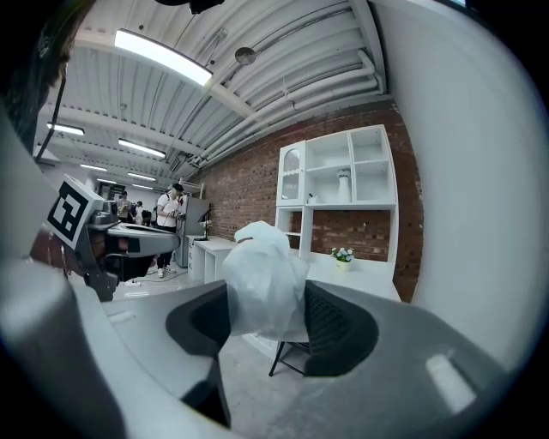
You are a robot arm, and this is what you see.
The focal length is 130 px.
The point at (171, 134) lies at roughly 7.2 ft from the camera.
The range from the camera to the point at (189, 123) is 6.4 ft.
The point at (230, 249) is at a depth of 4.9 ft.
Between the point at (259, 267) and the point at (220, 114), the object deeper in the scene is the point at (220, 114).
